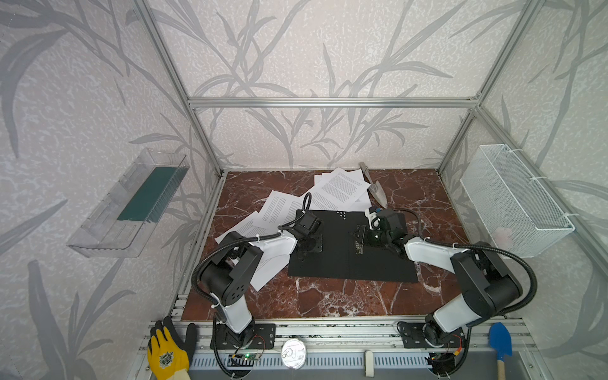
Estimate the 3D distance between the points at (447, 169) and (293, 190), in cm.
82.1
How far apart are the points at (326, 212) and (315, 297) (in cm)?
37.0
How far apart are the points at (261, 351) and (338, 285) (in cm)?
32.2
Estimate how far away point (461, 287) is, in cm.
49.5
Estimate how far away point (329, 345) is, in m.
0.744
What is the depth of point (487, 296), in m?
0.451
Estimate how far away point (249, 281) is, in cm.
50.4
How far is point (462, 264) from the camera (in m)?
0.473
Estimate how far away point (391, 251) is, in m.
0.716
